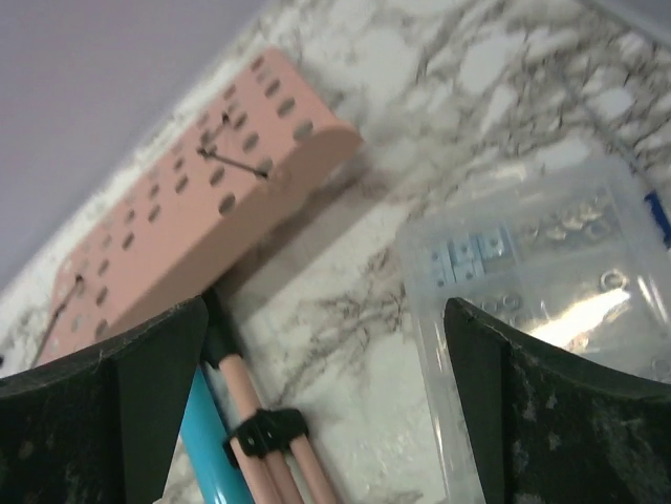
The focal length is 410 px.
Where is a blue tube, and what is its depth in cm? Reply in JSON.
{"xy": [222, 485], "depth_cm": 30.4}
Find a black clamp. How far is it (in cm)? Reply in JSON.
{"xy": [266, 433], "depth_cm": 28.3}
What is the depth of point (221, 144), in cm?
38.8
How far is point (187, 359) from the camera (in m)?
0.133
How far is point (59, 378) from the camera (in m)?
0.080
